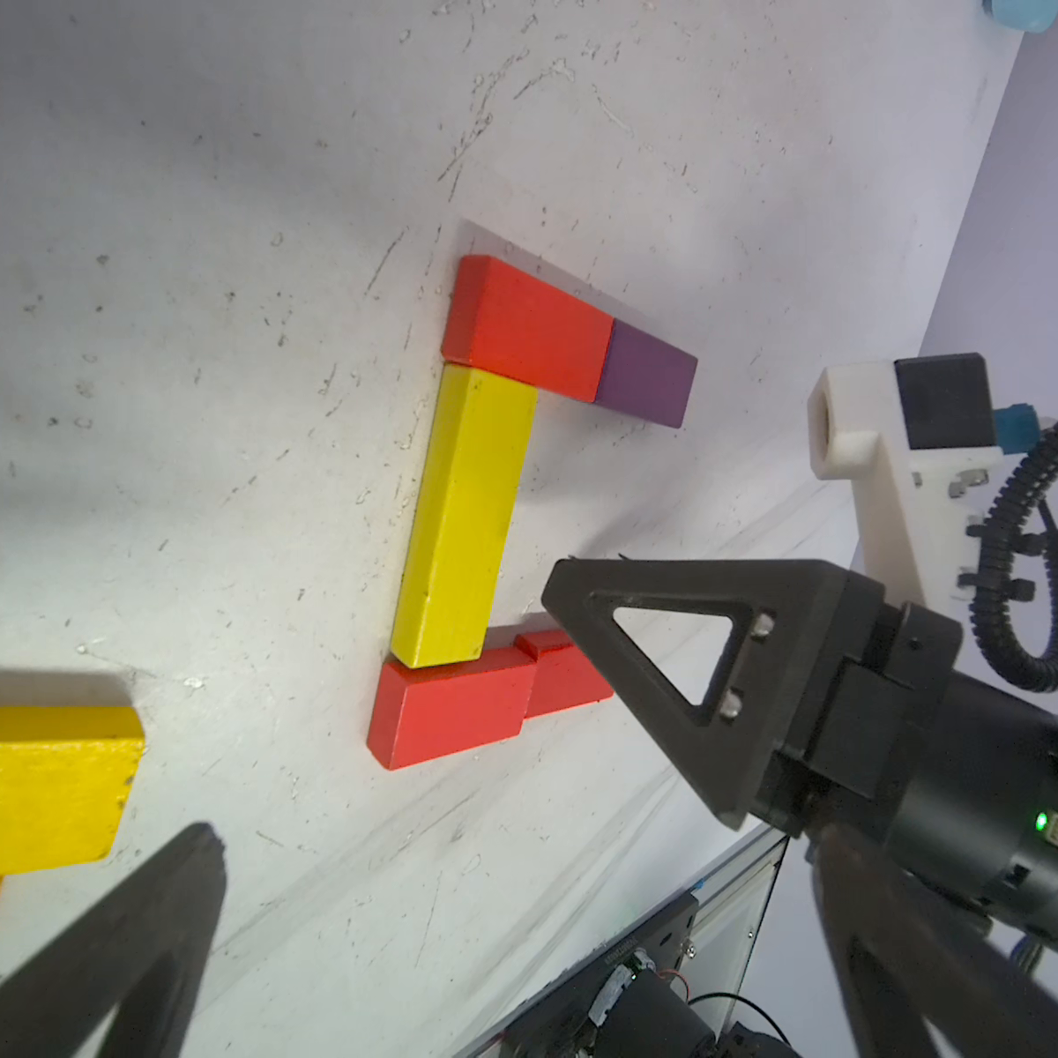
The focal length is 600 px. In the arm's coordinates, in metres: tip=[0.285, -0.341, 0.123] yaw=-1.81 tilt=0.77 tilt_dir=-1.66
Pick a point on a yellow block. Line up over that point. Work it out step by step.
Yellow block: at (483, 413)
Spot straight below the gripper: (269, 614)
Gap right in the picture ≈ 0.066 m
Gap up in the picture ≈ 0.046 m
Picture right, in the arm's axes = (cos(yaw), sin(yaw)) = (cos(-1.81), sin(-1.81)) = (-0.237, -0.972)
Picture up, in the arm's axes = (-sin(yaw), cos(yaw)) = (0.972, -0.237)
Move = gap right × picture right + gap up × picture up = 0.066 × (-0.237, -0.972) + 0.046 × (0.972, -0.237) = (0.029, -0.075) m
Goal = tip + move = (0.285, -0.341) + (0.029, -0.075) = (0.314, -0.416) m
Distance to move = √(0.029² + (-0.075)²) = 0.080 m
Already lined up (within 0.02 m)? 0.080 ≥ 0.02, so no
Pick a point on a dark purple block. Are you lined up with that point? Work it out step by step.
Dark purple block: at (642, 383)
Spot straight below the gripper: (269, 614)
Gap right in the picture ≈ 0.143 m
Gap up in the picture ≈ 0.045 m
Picture right, in the arm's axes = (cos(yaw), sin(yaw)) = (cos(-1.81), sin(-1.81)) = (-0.237, -0.972)
Picture up, in the arm's axes = (-sin(yaw), cos(yaw)) = (0.972, -0.237)
Move = gap right × picture right + gap up × picture up = 0.143 × (-0.237, -0.972) + 0.045 × (0.972, -0.237) = (0.010, -0.150) m
Goal = tip + move = (0.285, -0.341) + (0.010, -0.150) = (0.295, -0.491) m
Distance to move = √(0.010² + (-0.150)²) = 0.150 m
Lined up (within 0.02 m)? 0.150 ≥ 0.02, so no
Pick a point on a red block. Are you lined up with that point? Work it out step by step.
Red block: at (525, 332)
Spot straight below the gripper: (269, 614)
Gap right in the picture ≈ 0.082 m
Gap up in the picture ≈ 0.066 m
Picture right, in the arm's axes = (cos(yaw), sin(yaw)) = (cos(-1.81), sin(-1.81)) = (-0.237, -0.972)
Picture up, in the arm's axes = (-sin(yaw), cos(yaw)) = (0.972, -0.237)
Move = gap right × picture right + gap up × picture up = 0.082 × (-0.237, -0.972) + 0.066 × (0.972, -0.237) = (0.045, -0.095) m
Goal = tip + move = (0.285, -0.341) + (0.045, -0.095) = (0.330, -0.436) m
Distance to move = √(0.045² + (-0.095)²) = 0.105 m
Lined up (within 0.02 m)? 0.105 ≥ 0.02, so no
